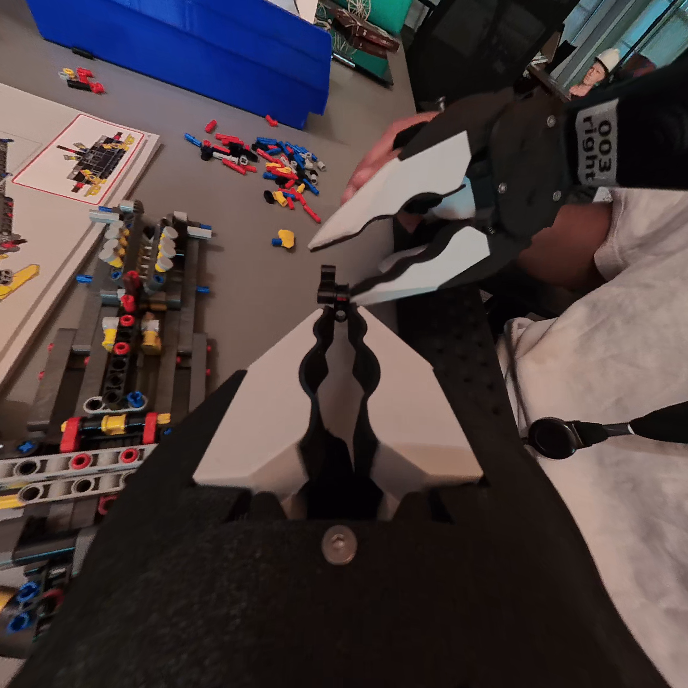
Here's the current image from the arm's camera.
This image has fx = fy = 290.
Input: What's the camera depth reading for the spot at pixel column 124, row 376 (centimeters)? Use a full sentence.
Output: Seen from the camera, the spot at pixel column 124, row 376 lies at a depth of 13.1 centimetres.
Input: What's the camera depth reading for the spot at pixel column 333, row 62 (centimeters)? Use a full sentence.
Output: Seen from the camera, the spot at pixel column 333, row 62 lies at a depth of 58.8 centimetres.
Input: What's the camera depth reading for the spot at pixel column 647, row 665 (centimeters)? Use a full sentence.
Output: Seen from the camera, the spot at pixel column 647, row 665 lies at a depth of 4.1 centimetres.
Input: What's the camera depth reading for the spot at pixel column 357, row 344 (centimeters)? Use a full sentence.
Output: Seen from the camera, the spot at pixel column 357, row 344 lies at a depth of 12.8 centimetres.
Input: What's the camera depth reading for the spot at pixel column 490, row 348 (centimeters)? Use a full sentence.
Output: Seen from the camera, the spot at pixel column 490, row 348 lies at a depth of 26.5 centimetres.
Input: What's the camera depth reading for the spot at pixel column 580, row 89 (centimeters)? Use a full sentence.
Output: Seen from the camera, the spot at pixel column 580, row 89 lies at a depth of 276.3 centimetres.
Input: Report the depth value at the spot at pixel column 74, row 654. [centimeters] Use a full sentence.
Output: From the lens, the spot at pixel column 74, row 654 is about 4.0 centimetres away.
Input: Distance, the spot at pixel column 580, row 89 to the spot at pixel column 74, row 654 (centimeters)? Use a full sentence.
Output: The estimated distance from the spot at pixel column 74, row 654 to the spot at pixel column 580, row 89 is 434.5 centimetres.
